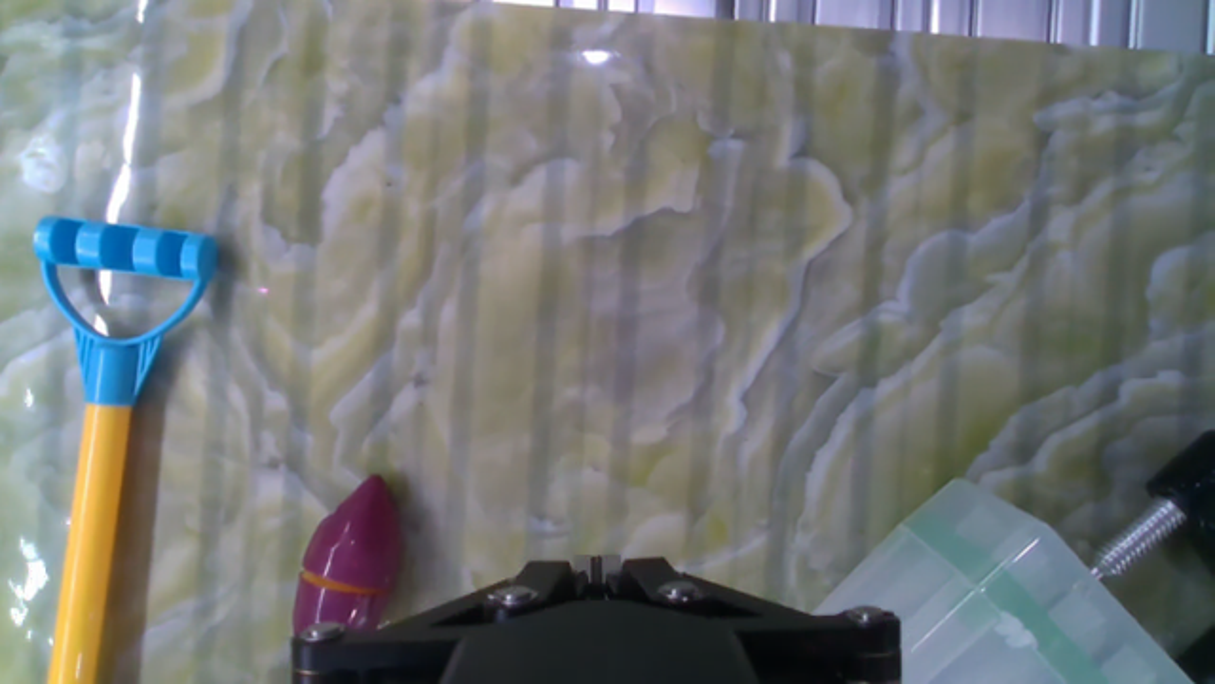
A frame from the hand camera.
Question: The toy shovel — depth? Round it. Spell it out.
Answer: sixteen inches

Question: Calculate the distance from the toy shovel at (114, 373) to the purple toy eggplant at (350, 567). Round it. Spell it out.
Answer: six inches

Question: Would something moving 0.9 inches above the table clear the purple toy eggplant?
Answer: nope

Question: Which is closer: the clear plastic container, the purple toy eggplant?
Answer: the clear plastic container

